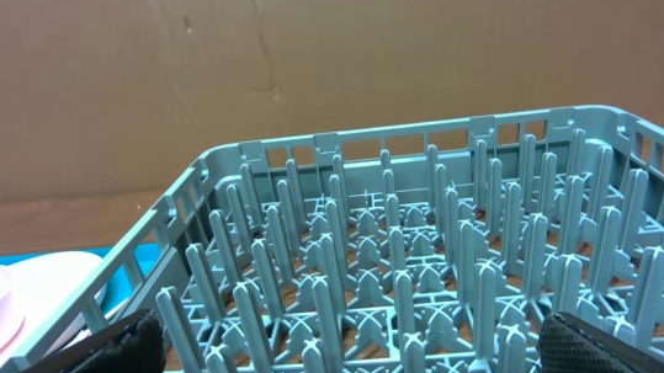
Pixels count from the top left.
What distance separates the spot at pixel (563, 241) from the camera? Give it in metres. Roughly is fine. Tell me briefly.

Maybe 0.36 meters.

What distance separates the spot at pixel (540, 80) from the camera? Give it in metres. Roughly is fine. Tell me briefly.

Maybe 0.55 meters.

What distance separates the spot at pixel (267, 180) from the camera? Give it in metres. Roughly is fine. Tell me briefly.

Maybe 0.51 meters.

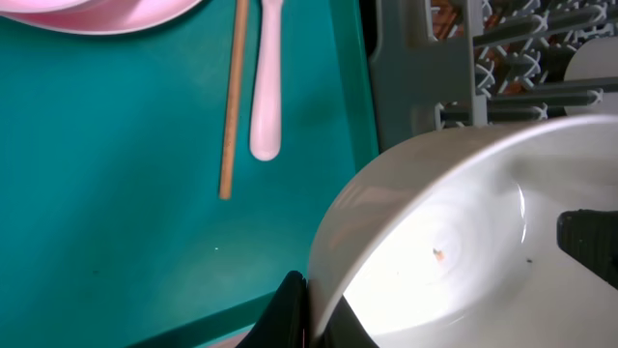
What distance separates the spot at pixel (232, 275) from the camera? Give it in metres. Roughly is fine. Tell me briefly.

Maybe 0.24 meters.

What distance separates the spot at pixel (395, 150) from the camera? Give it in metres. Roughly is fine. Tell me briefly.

Maybe 0.10 meters.

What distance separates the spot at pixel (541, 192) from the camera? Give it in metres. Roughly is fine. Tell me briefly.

Maybe 0.11 meters.

